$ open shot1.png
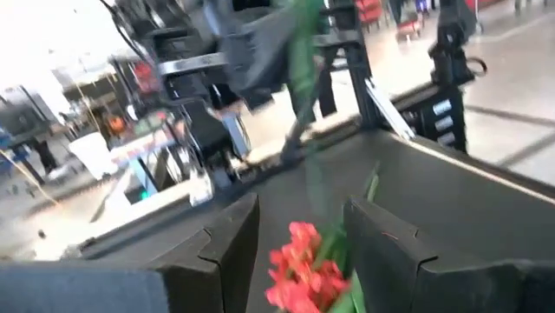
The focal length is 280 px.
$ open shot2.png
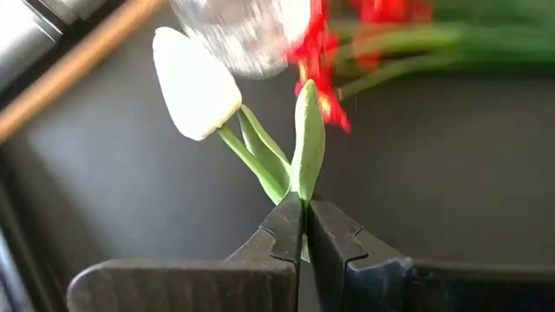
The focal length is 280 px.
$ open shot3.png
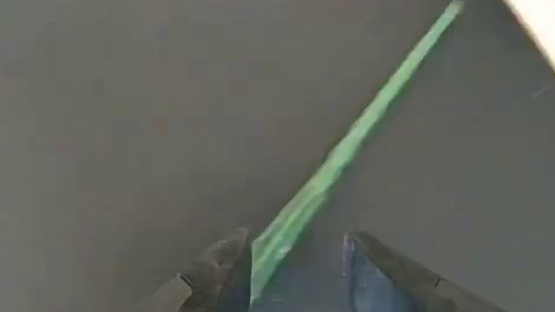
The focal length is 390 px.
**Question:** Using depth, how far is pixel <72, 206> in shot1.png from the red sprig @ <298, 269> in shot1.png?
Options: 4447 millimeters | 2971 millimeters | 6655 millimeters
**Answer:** 4447 millimeters

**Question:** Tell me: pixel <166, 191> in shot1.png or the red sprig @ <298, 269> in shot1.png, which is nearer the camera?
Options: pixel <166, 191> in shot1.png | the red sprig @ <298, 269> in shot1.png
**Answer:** the red sprig @ <298, 269> in shot1.png

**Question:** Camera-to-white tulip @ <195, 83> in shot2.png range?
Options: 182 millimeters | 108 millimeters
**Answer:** 108 millimeters

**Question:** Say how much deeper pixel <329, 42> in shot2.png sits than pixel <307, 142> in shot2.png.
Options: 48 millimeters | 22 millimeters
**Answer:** 48 millimeters

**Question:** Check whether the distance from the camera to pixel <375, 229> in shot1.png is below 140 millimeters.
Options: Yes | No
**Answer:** Yes

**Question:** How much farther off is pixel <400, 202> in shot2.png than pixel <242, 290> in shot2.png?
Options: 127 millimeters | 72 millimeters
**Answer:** 127 millimeters

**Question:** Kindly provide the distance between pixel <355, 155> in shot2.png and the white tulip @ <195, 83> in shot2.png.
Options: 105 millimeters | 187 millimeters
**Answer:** 105 millimeters

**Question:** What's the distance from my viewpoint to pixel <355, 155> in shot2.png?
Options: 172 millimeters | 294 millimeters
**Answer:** 172 millimeters

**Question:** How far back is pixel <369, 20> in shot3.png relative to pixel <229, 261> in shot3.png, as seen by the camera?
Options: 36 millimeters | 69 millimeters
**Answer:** 69 millimeters

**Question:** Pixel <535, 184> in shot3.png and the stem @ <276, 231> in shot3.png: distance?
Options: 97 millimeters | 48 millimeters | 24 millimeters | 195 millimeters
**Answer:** 97 millimeters

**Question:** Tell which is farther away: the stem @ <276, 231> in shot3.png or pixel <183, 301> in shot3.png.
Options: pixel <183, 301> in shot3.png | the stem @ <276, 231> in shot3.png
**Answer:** the stem @ <276, 231> in shot3.png

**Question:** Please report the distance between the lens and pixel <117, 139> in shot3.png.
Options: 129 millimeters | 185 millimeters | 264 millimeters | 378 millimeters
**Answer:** 129 millimeters

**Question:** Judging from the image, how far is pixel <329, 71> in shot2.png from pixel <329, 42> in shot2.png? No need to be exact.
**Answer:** 16 millimeters.

